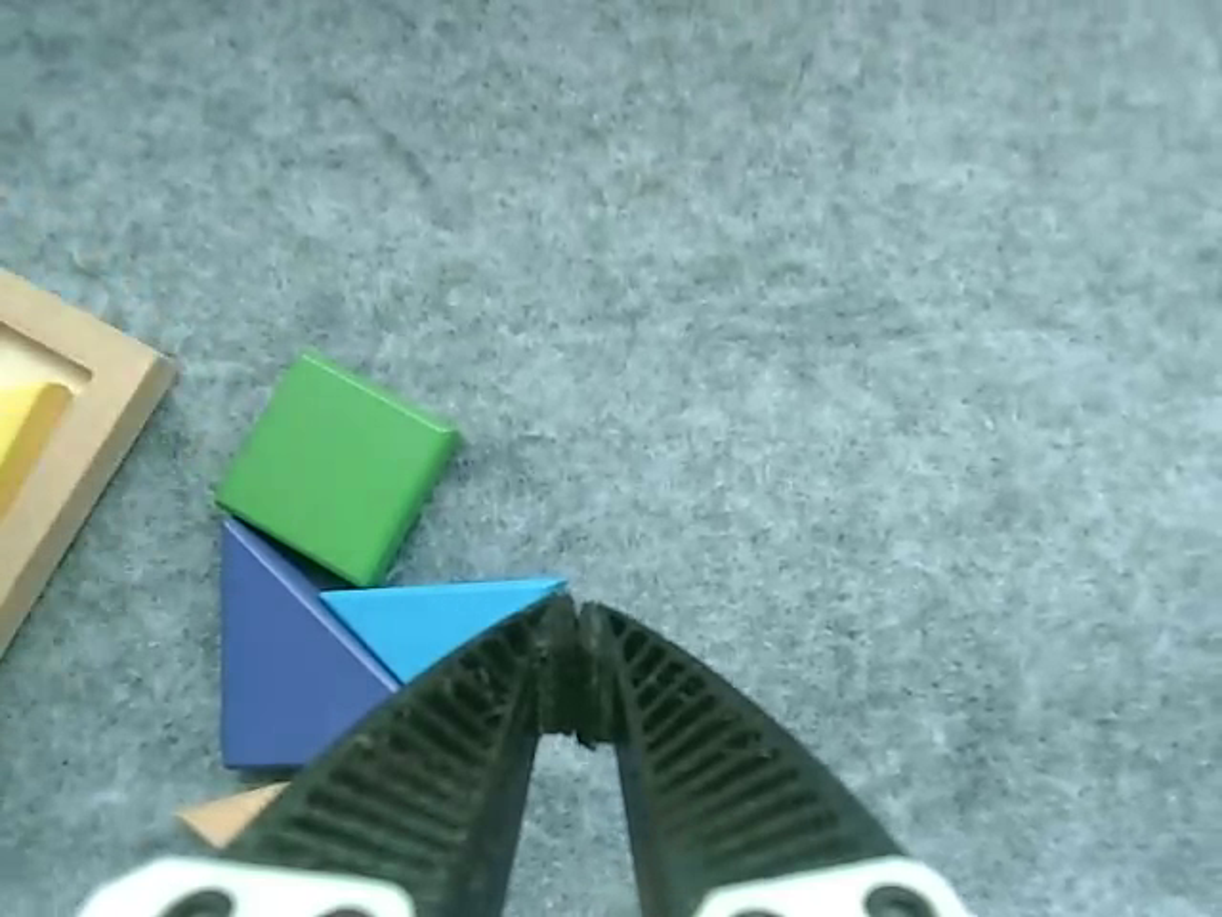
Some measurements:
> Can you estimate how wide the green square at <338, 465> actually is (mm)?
36 mm.
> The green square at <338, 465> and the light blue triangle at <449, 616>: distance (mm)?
36 mm.
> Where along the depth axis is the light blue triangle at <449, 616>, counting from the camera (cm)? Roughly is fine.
16 cm.
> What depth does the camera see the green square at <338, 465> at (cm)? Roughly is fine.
17 cm.
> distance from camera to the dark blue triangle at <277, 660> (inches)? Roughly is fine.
6 in.
